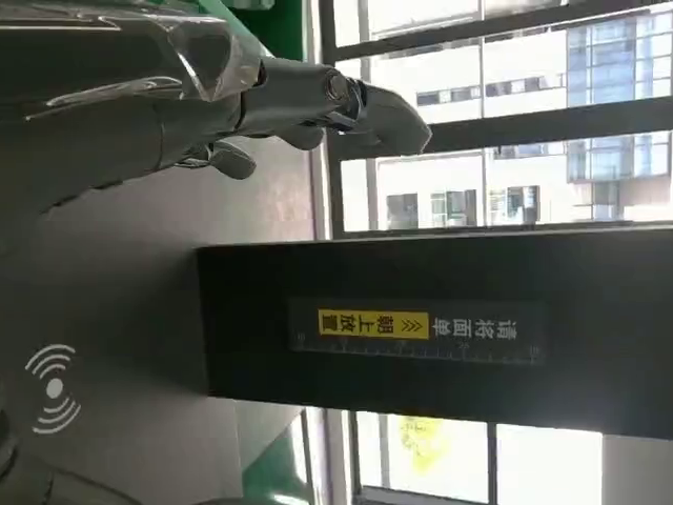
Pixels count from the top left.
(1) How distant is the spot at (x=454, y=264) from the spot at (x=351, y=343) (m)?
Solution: about 0.101 m
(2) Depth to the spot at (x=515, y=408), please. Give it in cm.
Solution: about 32.5 cm
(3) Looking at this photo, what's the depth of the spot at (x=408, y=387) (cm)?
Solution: about 34.6 cm
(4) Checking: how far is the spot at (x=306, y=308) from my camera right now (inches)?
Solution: about 14.5 in
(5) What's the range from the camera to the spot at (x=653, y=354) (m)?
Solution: about 0.299 m
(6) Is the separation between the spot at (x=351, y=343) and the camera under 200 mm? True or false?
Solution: false
